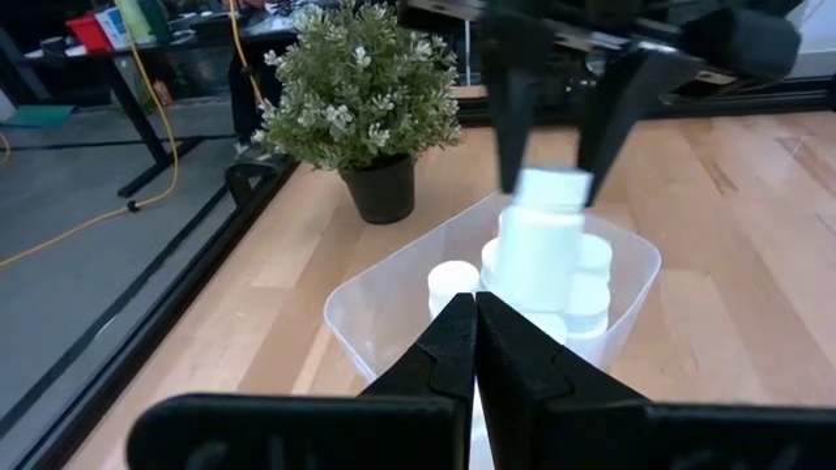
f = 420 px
With the bottle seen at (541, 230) as reference, answer right or left: where is the translucent basket seen at (375, 306) in the image? left
In terms of width, is the pot seen at (382, 183) smaller than 100 millimeters? yes
In the camera image, is the pot seen at (382, 183) up or down from the translucent basket seen at (375, 306)? up
Considering only the vertical axis of the image, is the bottle down or up from the translucent basket seen at (375, 306)? up
Is the bottle under 20 millimeters wide? no
